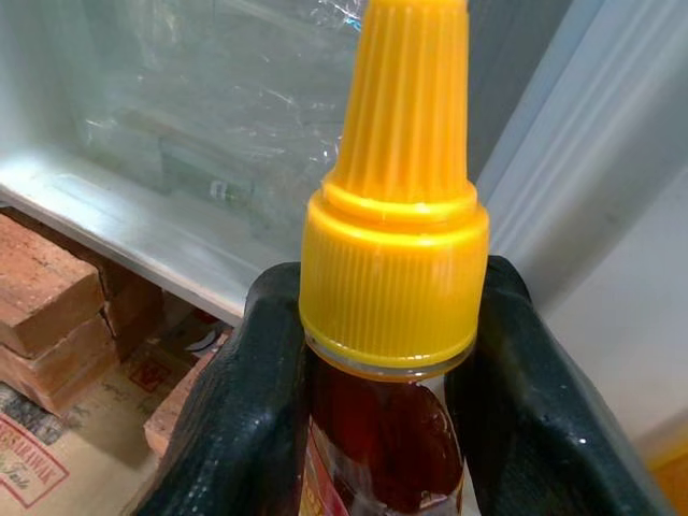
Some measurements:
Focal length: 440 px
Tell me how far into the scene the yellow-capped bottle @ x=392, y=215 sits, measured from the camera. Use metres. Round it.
0.06
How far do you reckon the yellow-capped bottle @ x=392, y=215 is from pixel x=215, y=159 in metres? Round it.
0.38
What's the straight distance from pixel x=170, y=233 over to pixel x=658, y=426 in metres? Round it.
0.39
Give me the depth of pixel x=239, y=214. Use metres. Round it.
0.44
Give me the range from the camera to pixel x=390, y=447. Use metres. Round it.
0.07
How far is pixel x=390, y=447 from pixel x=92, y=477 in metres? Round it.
0.54
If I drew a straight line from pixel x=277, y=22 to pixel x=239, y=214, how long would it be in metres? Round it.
0.19
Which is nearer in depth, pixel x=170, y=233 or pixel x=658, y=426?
pixel x=658, y=426
